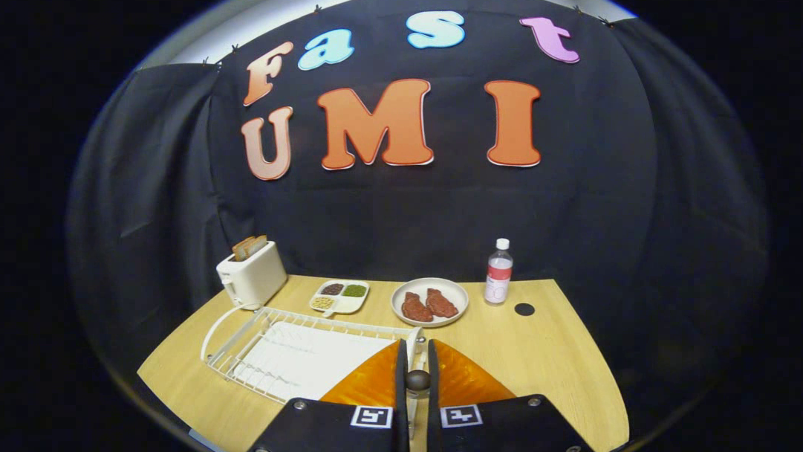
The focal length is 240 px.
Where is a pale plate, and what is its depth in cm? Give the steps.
Position in the image: (400, 294)
Edges: (391, 302), (468, 302)
Span in pixels = 468 - 391 = 77 px
True span ≈ 18.9 cm
Distance from the camera = focal length · true span / span in pixels = 240 · 18.9 / 77 = 58.9 cm
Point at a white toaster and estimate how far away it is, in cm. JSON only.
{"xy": [253, 273], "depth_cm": 54.0}
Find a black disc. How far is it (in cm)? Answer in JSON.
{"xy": [524, 310], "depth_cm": 52.3}
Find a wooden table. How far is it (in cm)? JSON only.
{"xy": [535, 359], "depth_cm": 37.8}
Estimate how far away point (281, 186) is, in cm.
74.3
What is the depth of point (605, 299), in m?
0.642
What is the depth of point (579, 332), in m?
0.414
